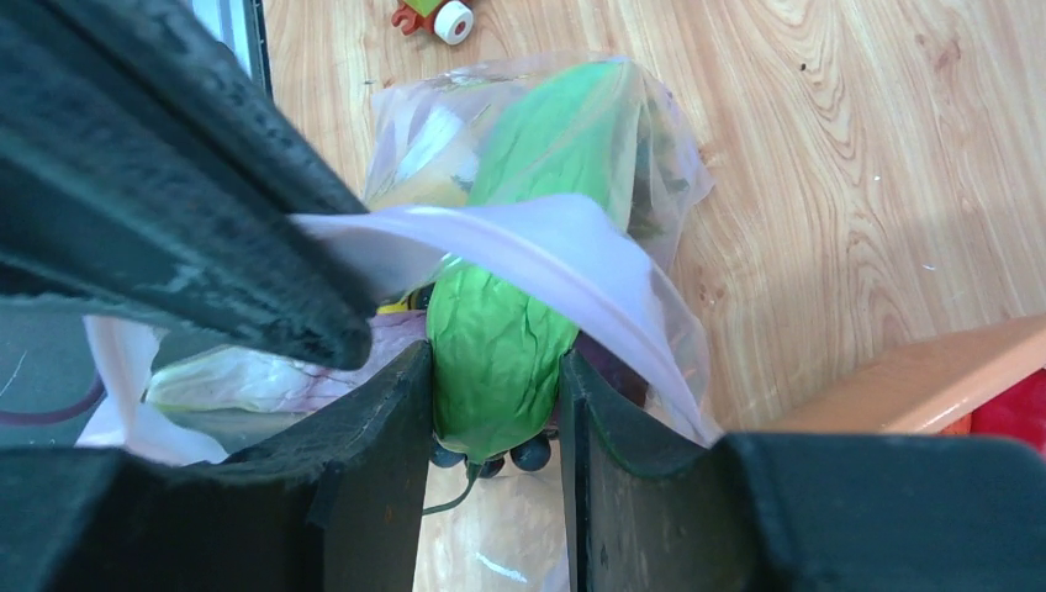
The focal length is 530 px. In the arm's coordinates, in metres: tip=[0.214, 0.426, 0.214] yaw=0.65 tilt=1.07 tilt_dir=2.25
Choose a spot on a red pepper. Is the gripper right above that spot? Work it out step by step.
Red pepper: pixel (1012, 416)
Where the gripper would land: (496, 356)
Offset right in the picture ≈ 0.236 m
Offset up in the picture ≈ -0.022 m
Picture right, in the arm's axes = (cos(yaw), sin(yaw)) = (cos(0.65), sin(0.65)) = (0.796, 0.605)
Picture up, in the arm's axes = (-sin(yaw), cos(yaw)) = (-0.605, 0.796)
Move = offset right × picture right + offset up × picture up = 0.236 × (0.796, 0.605) + (-0.022) × (-0.605, 0.796) = (0.201, 0.125) m
Target = tip + move = (0.214, 0.426) + (0.201, 0.125) = (0.415, 0.551) m
Length of the move = √(0.201² + 0.125²) = 0.237 m
Lined up (within 0.02 m)? 0.237 ≥ 0.02, so no
